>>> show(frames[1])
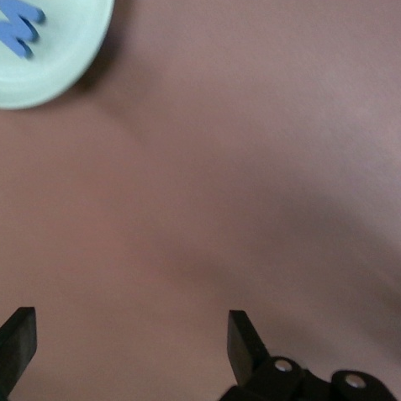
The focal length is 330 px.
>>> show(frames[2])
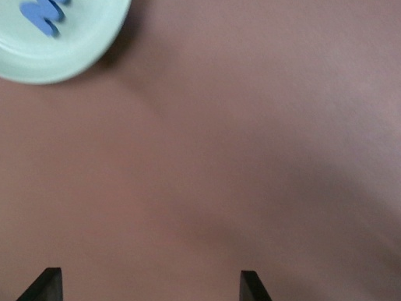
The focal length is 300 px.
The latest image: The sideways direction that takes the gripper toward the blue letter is left.
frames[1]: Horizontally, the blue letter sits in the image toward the left.
